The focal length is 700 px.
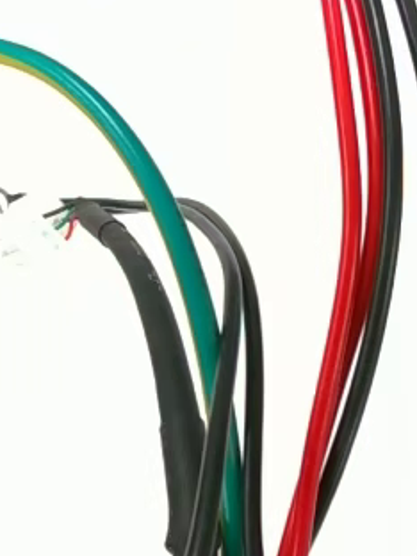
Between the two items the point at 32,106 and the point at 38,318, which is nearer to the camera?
the point at 38,318

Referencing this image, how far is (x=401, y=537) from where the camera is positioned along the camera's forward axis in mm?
282

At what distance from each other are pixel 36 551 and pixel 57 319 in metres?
0.104

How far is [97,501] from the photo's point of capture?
0.290 metres

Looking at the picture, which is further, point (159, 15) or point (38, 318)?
point (159, 15)

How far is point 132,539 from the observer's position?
283 mm

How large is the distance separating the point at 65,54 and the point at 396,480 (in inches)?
10.91

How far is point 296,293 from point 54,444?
0.131 m

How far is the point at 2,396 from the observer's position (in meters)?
0.312

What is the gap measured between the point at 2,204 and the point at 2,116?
0.052 m

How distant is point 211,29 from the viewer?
0.408 m

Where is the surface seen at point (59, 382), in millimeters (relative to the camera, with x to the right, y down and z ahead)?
(-66, 47, 315)

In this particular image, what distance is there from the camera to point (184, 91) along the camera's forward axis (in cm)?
39.0

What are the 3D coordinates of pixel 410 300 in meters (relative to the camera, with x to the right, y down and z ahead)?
(0.098, 0.011, 0.335)

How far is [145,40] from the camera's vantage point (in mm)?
404

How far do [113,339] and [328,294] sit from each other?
104 millimetres

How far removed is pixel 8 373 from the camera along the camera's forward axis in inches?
12.50

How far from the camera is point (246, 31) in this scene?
16.09 inches

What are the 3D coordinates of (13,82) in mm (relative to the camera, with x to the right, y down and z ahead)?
(-99, -98, 390)

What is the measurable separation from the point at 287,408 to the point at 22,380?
119 mm
